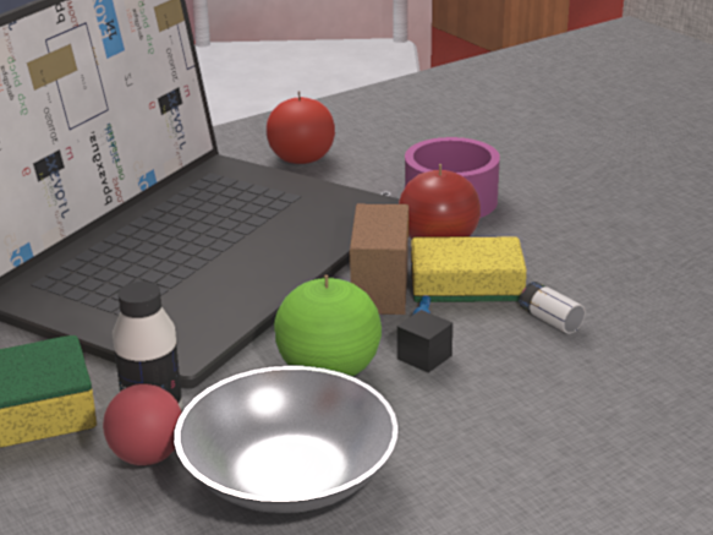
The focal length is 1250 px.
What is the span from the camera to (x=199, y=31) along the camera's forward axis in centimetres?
238.5

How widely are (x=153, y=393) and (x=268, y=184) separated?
43.1cm

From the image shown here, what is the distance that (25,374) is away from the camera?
0.914m

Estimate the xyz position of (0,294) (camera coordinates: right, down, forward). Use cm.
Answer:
(-30.8, 2.3, 107.1)

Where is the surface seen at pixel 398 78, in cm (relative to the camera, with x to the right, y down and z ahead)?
(5.1, -23.1, 153.9)

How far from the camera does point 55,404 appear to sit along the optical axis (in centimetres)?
89.8

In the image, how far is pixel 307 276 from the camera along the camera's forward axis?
43.02 inches

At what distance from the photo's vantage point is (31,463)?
0.885 meters

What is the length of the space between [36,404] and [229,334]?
0.588ft

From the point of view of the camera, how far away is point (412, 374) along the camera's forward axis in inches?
38.57

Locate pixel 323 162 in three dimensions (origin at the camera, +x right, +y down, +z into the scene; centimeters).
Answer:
(-3.5, -11.2, 132.9)

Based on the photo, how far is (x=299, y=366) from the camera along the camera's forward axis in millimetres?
942

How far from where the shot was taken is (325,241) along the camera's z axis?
1148 millimetres

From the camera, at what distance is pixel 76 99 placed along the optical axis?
3.745ft

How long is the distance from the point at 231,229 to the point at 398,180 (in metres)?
0.205
